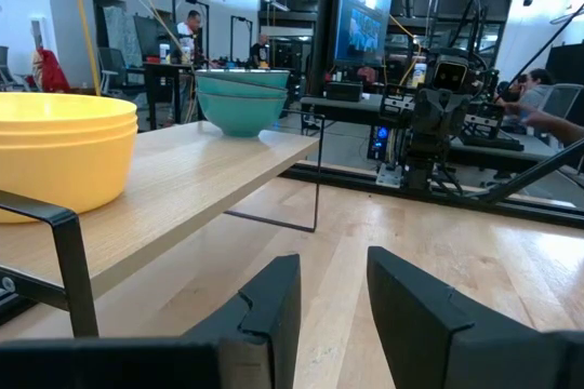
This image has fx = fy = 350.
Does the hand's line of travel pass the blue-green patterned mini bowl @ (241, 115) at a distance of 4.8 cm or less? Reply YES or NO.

NO

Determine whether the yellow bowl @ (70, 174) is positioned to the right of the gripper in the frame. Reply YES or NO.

NO

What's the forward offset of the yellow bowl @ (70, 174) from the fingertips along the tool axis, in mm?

~97 mm

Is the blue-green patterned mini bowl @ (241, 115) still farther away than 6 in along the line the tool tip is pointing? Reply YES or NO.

YES

